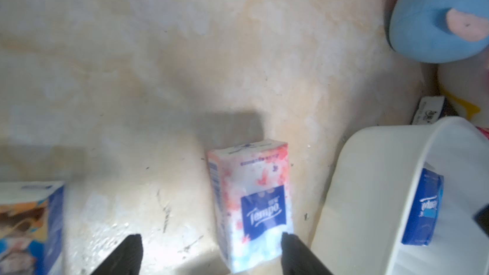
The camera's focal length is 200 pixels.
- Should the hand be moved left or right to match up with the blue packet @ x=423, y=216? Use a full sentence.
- With the gripper as reference, the blue packet @ x=423, y=216 sits to the right.
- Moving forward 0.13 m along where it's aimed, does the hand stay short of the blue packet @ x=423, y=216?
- no
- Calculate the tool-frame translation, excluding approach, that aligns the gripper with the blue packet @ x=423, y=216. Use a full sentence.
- The alignment correction needed for the blue packet @ x=423, y=216 in the gripper frame is 0.176 m right and 0.047 m down.
